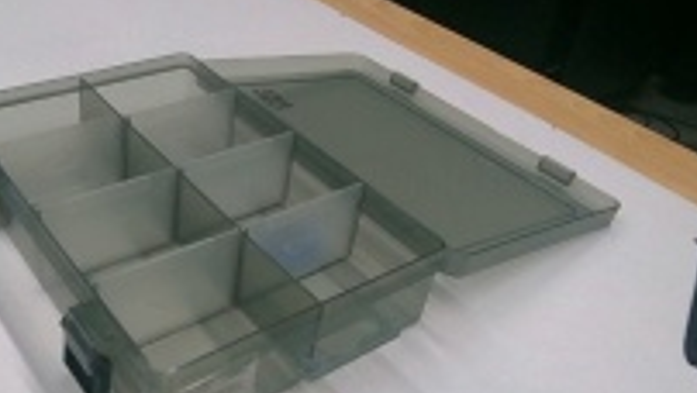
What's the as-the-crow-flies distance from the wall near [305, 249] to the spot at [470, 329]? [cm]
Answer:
Roughly 7.7 centimetres in a straight line.
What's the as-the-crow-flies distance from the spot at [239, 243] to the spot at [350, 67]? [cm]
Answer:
Roughly 24.0 centimetres in a straight line.
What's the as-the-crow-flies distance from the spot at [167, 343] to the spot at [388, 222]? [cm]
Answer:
Roughly 10.3 centimetres in a straight line.
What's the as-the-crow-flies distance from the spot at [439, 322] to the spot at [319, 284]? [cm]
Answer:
Roughly 5.3 centimetres in a straight line.
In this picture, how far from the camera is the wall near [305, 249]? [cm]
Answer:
Roughly 31.8 centimetres.
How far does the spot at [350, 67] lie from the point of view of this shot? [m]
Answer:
I'd estimate 0.499 metres.
